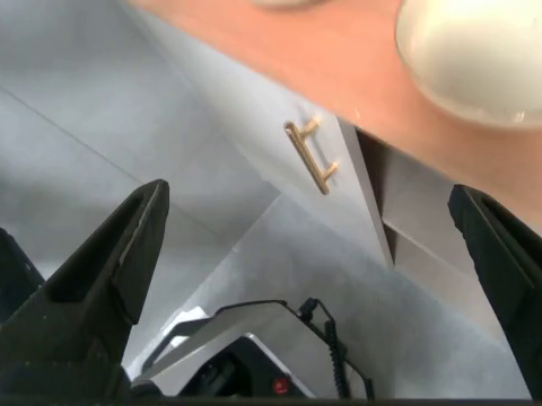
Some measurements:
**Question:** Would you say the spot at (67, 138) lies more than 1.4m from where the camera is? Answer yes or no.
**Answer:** No

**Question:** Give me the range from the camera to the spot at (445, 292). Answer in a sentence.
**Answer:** I'd say 0.907m.

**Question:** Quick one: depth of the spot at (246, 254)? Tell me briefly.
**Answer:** About 1.150m from the camera.

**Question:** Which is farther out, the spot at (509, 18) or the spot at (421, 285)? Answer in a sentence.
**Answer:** The spot at (421, 285) sits farther back.

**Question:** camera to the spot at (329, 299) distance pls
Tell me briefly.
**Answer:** 1.010m, roughly.

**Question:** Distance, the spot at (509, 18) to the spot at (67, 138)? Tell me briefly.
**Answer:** Roughly 0.672m in a straight line.

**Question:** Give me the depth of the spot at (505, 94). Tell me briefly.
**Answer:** Approximately 0.224m.

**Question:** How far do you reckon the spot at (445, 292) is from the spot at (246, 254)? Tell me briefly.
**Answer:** Approximately 0.569m.

